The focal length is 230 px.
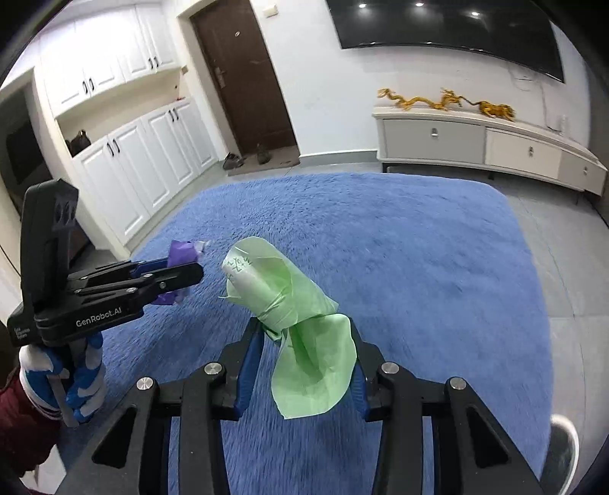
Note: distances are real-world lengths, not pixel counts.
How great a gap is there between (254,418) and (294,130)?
171.8cm

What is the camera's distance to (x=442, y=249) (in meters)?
0.187

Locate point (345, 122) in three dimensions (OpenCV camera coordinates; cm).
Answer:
(29.4, -92.9, 130.7)

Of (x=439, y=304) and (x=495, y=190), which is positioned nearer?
(x=439, y=304)

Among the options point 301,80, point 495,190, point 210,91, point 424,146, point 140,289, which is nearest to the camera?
point 140,289

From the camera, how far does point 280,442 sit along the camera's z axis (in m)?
0.114

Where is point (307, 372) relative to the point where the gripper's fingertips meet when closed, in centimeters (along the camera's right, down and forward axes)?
(0.2, 1.6, -2.4)

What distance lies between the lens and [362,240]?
22.5 cm

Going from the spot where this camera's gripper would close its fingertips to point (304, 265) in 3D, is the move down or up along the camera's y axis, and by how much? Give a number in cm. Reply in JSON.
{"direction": "up", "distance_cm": 3.6}

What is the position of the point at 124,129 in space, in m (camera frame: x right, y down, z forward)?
(-1.363, -1.045, 1.184)

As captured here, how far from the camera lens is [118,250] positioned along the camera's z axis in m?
1.361

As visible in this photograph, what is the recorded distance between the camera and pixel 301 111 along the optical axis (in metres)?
1.350

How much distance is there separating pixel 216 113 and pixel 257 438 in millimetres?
2597

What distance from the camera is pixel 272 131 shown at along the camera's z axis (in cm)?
206.3

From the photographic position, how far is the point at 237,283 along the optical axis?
0.104 metres

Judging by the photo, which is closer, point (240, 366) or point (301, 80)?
point (240, 366)

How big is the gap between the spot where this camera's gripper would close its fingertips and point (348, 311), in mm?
57

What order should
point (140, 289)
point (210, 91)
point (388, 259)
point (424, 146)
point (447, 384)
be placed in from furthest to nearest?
point (210, 91)
point (424, 146)
point (388, 259)
point (140, 289)
point (447, 384)

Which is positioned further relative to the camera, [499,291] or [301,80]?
[301,80]

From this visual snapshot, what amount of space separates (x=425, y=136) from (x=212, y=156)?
6.745ft

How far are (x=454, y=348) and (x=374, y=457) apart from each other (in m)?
0.087

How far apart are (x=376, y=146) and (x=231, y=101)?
162.1cm

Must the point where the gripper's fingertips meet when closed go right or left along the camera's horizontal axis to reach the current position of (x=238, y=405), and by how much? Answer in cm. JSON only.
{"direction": "left", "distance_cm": 2.1}

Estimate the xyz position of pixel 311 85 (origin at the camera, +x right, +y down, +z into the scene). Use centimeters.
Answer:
(6.9, -115.2, 118.1)

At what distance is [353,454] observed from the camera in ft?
0.325

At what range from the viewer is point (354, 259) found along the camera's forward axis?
0.211m

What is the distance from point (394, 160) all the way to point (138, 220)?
6.106 feet
